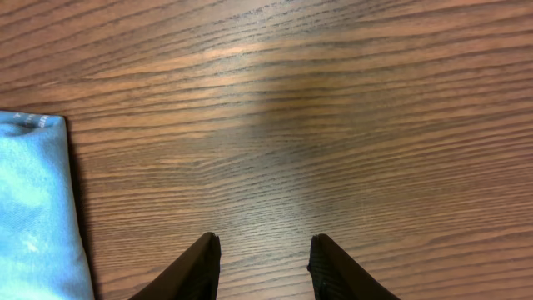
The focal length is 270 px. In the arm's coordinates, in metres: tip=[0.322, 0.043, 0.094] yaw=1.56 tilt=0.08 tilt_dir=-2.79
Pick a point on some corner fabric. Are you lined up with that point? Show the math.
Corner fabric: pixel (43, 259)
Going straight down, the gripper lands at: (269, 147)
Error right in the image: about -0.184 m
Error up in the image: about -0.098 m
Image right, in the arm's axes = (cos(yaw), sin(yaw)) = (cos(1.56), sin(1.56)) = (0.011, 1.000)
Image up, in the arm's axes = (-sin(yaw), cos(yaw)) = (-1.000, 0.011)
Move = error right * image right + error up * image up = -0.184 * (0.011, 1.000) + (-0.098) * (-1.000, 0.011) = (0.096, -0.185) m
Goal = tip + move = (0.322, 0.043) + (0.096, -0.185) = (0.418, -0.142) m
Distance to move = sqrt(0.096^2 + (-0.185)^2) = 0.208 m
Lined up (within 0.02 m)? 0.208 >= 0.02, so no
